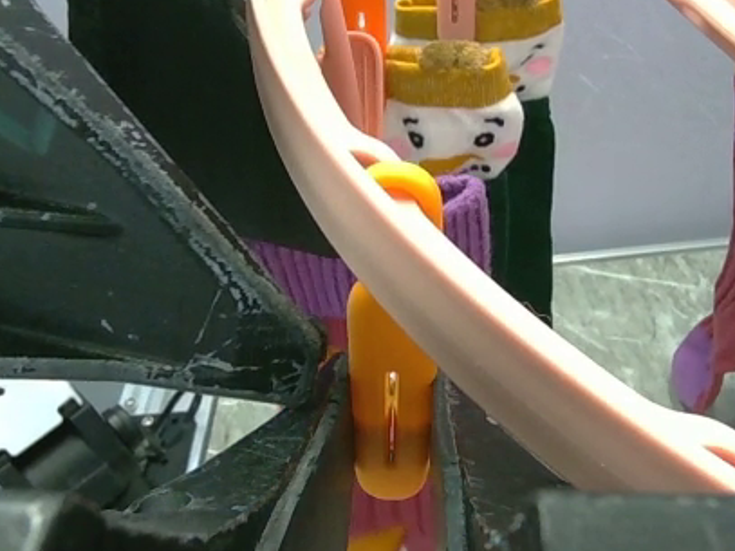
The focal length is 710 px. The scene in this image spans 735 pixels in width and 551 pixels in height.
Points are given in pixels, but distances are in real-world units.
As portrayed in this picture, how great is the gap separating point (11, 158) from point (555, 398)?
0.075m

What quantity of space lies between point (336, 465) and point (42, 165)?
0.060 meters

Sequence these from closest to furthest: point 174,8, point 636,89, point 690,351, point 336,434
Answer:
point 336,434 < point 174,8 < point 690,351 < point 636,89

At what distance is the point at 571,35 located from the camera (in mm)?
569

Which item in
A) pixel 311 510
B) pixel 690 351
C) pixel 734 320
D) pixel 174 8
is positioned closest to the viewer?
pixel 311 510

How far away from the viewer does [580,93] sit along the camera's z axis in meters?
0.604

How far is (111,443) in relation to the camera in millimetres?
468

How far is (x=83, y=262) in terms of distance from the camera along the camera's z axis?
101 mm

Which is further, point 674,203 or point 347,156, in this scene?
point 674,203

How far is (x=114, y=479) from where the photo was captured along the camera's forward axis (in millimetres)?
474

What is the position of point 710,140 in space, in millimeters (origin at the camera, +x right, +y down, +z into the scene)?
(314, -124, 626)

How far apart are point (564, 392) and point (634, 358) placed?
555 mm

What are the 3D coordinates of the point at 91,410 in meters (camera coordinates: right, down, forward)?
(-0.175, 0.086, 0.462)

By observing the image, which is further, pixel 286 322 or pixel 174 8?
pixel 174 8

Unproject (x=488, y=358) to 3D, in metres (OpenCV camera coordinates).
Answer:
(0.015, 0.010, 0.085)

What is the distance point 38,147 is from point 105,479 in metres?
0.423

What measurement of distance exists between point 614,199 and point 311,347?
24.87 inches

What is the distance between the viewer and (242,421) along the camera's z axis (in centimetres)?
10.6

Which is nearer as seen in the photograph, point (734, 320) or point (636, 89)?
point (734, 320)

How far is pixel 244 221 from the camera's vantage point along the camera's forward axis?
166 millimetres

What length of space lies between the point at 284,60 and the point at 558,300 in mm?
567

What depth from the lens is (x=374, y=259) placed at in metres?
0.096

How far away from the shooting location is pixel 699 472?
0.070 meters
